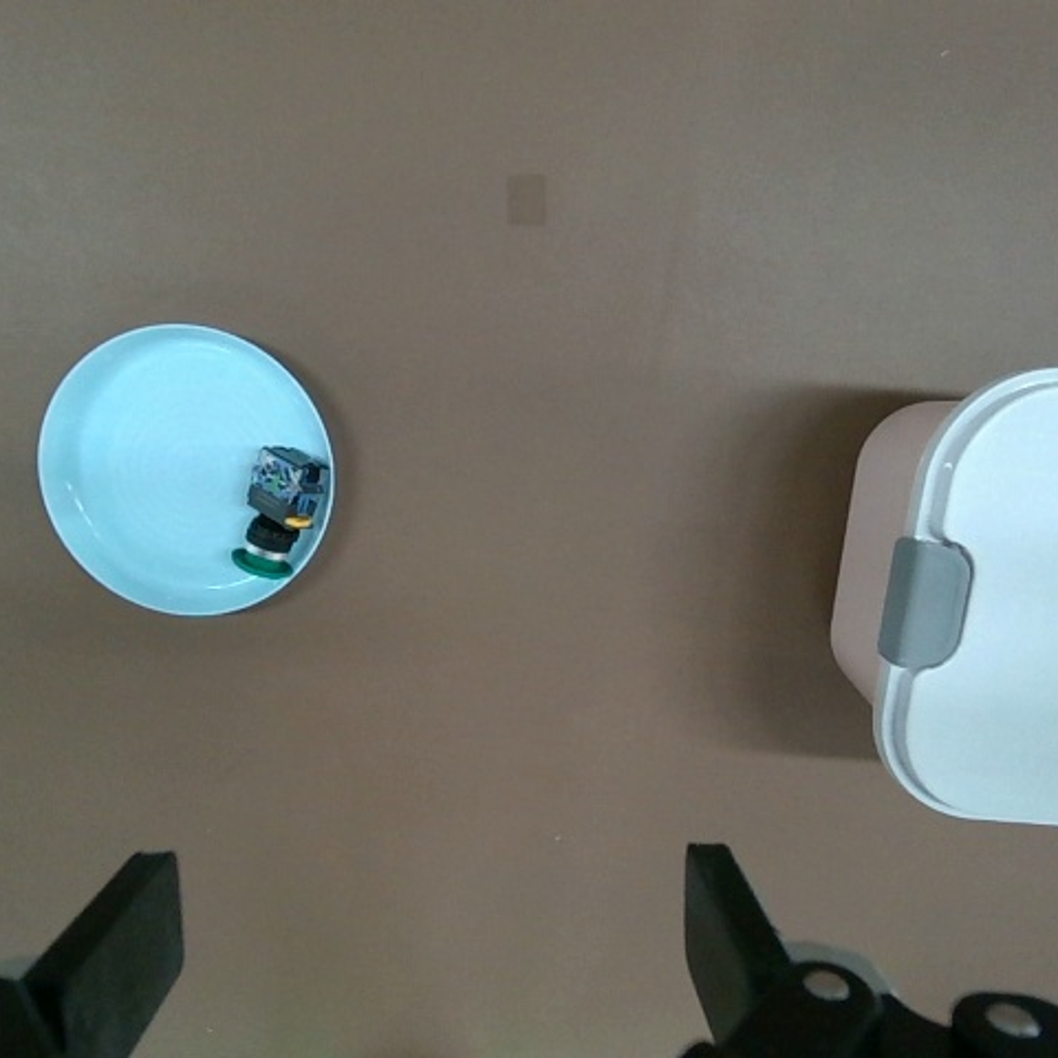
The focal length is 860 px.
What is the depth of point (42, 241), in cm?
51.9
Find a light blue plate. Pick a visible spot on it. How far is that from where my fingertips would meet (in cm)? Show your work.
Where the fingertips would meet: pixel (438, 861), depth ~ 16.4 cm
Light blue plate: pixel (159, 419), depth ~ 54.3 cm
Forward = object depth - fingertip depth = 54.3 - 16.4 = 37.9 cm
Right of the fingertips ~ -20.1 cm
Down from the fingertips ~ -13.8 cm
Total distance = sqrt(forward**2 + right**2 + down**2) = sqrt(37.9**2 + (-20.1)**2 + (-13.8)**2) = 45.1 cm
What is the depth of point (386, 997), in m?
0.642
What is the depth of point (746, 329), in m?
0.537
